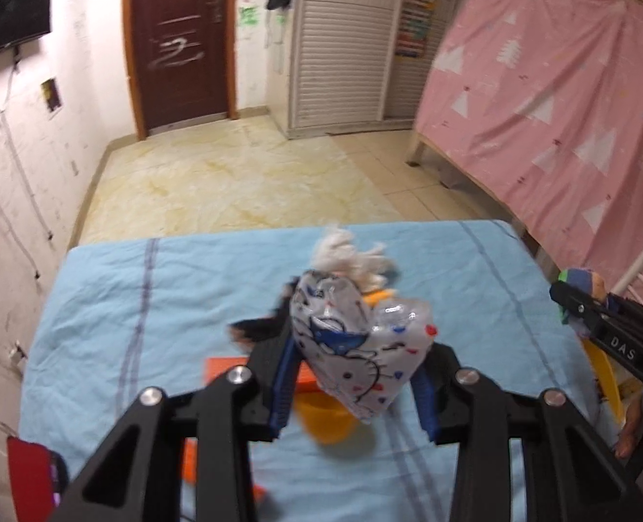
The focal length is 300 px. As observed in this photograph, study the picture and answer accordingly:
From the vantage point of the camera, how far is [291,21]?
1.407m

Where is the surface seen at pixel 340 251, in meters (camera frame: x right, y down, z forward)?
(0.017, -0.009, 0.267)

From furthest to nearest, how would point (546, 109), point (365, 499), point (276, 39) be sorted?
point (276, 39) > point (546, 109) > point (365, 499)

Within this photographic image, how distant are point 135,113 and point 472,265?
102.63 inches

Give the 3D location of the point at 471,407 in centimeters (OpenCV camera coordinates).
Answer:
(3.7, 3.8, 6.4)

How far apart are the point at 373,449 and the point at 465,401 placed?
0.145m

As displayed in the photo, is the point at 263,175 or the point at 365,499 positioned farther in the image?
the point at 263,175

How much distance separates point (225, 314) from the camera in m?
0.249

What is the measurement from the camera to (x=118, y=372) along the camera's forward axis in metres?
0.199

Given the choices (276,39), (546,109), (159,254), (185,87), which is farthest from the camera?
(185,87)

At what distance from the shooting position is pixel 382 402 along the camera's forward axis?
102 mm

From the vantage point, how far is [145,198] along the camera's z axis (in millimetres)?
1554

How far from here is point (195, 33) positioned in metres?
1.666

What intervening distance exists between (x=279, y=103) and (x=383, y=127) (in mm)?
860

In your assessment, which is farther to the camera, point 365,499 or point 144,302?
point 144,302

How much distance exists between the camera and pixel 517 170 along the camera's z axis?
1164mm

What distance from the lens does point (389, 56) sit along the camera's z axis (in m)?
1.785

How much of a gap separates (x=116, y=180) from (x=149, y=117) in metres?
0.705

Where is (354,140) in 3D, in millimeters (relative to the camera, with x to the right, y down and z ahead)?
(236, -892, 2095)

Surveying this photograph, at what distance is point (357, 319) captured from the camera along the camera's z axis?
3.70 inches

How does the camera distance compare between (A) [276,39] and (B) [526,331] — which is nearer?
(B) [526,331]

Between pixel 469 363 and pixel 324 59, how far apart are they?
6.682 ft

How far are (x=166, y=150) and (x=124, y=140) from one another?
0.556 metres
